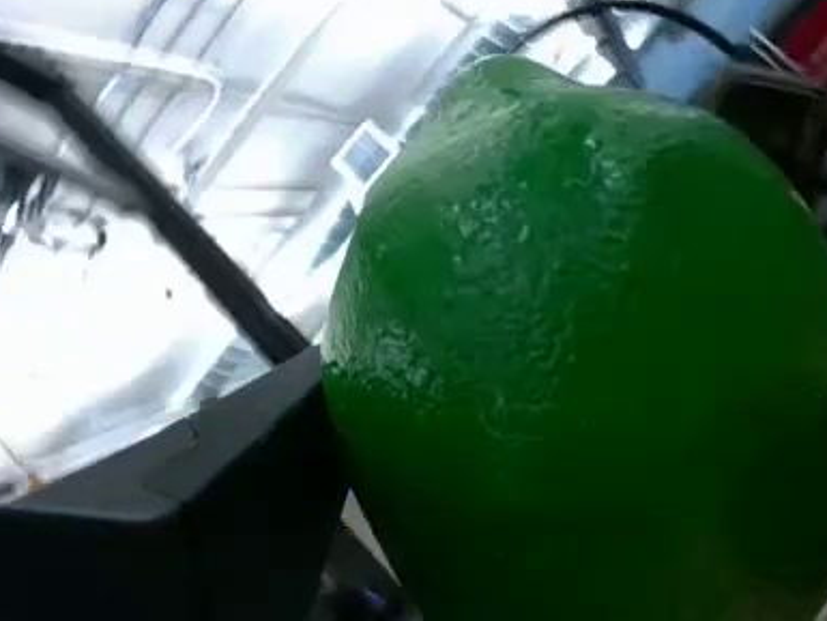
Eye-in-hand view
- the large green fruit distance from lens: 6.9 centimeters
